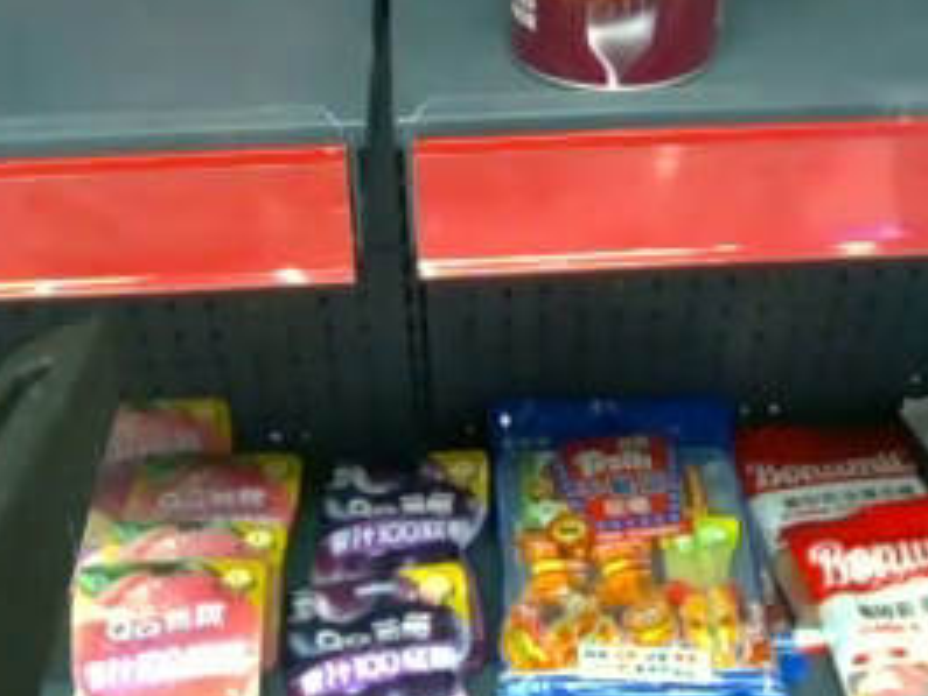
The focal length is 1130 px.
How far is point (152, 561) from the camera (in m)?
0.689
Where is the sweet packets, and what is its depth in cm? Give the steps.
Position in the image: (642, 554)
Endpoints: (503, 559), (756, 555)
Size in the image = √((756 − 503)² + (559 − 555)²) = 253 px
Physical size ≈ 15.5 cm
Depth = focal length × physical size / size in the image = 1130 × 15.5 / 253 = 69.2 cm
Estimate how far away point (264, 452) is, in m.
0.790
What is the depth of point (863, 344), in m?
0.773
